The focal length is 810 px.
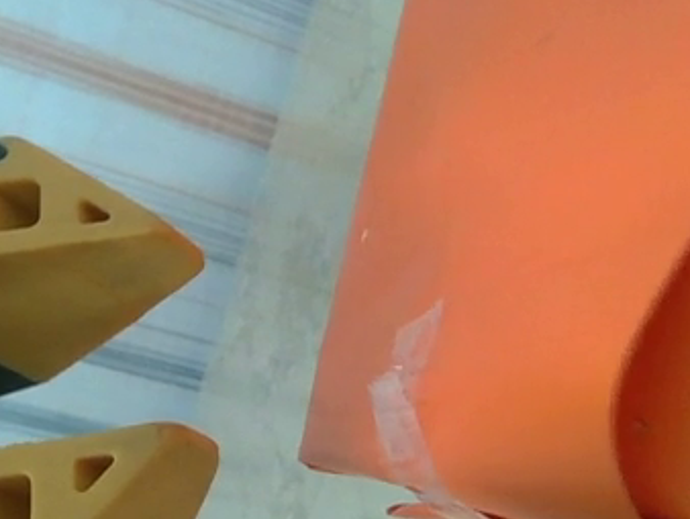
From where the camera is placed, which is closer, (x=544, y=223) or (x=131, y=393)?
(x=544, y=223)

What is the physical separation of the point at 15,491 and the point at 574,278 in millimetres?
84

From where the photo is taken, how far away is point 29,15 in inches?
25.33

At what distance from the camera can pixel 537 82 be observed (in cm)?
13.0

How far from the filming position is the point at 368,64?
47.5cm

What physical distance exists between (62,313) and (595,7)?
105mm

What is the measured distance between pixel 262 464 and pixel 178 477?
1.125ft

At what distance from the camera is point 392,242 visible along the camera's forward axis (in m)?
0.161

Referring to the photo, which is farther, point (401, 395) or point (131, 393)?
point (131, 393)

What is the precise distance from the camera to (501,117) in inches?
5.37

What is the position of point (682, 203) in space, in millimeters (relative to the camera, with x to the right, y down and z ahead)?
(37, -6, 92)

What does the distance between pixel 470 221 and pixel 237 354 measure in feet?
1.523

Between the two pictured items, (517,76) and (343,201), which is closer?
(517,76)

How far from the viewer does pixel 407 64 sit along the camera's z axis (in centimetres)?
18.2

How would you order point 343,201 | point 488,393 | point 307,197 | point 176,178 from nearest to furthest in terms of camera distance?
1. point 488,393
2. point 343,201
3. point 307,197
4. point 176,178

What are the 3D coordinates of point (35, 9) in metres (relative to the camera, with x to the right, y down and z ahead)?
(-0.246, -0.198, 0.644)

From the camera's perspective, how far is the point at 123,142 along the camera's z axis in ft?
2.205

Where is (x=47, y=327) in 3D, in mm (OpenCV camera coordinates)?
(-58, 13, 154)

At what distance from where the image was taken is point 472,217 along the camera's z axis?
0.443ft

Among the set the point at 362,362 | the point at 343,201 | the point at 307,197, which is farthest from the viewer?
the point at 307,197

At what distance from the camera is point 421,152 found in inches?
6.36

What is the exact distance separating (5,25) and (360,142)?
0.356 m

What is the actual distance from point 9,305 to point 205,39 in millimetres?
574
